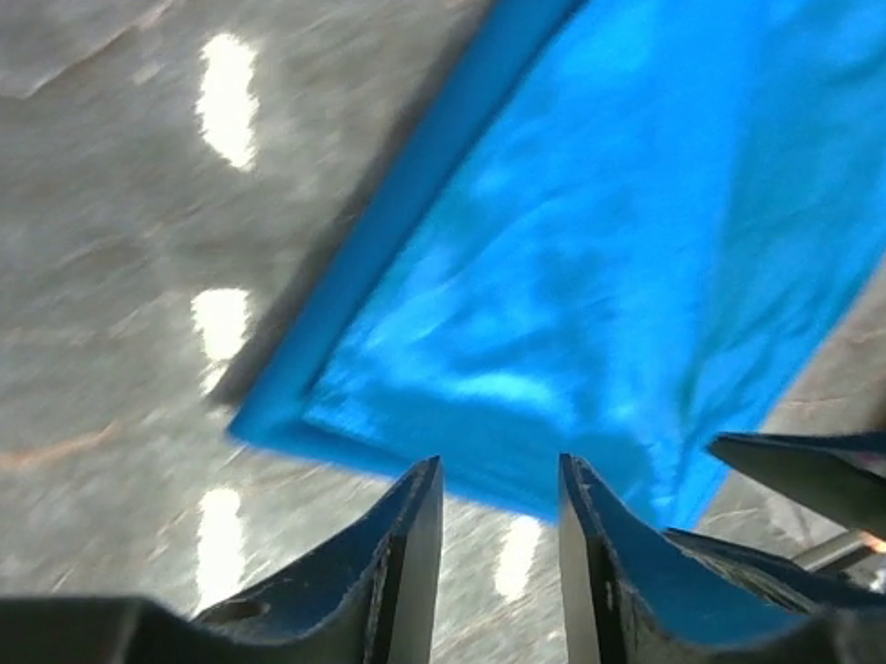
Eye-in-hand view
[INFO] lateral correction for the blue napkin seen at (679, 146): right
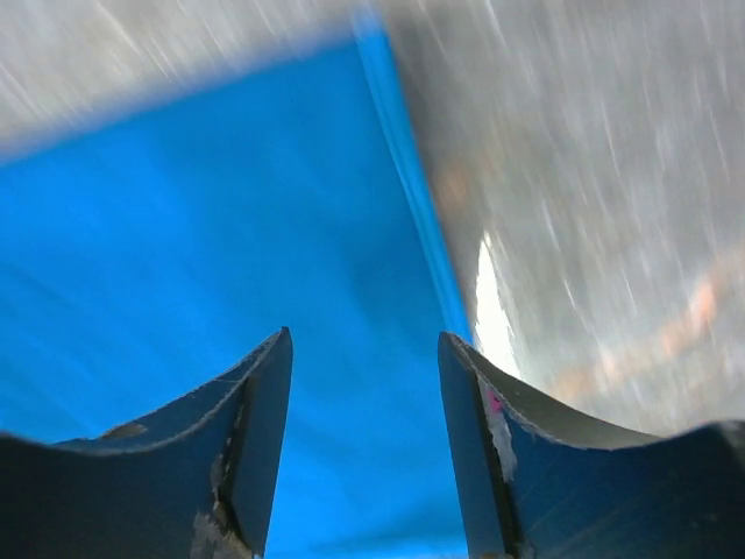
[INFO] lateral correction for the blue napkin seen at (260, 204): left
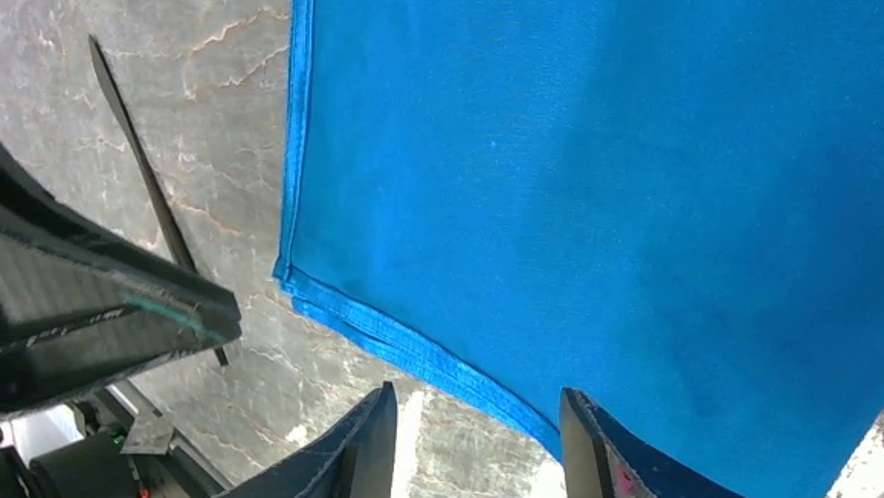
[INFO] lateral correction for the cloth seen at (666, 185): right
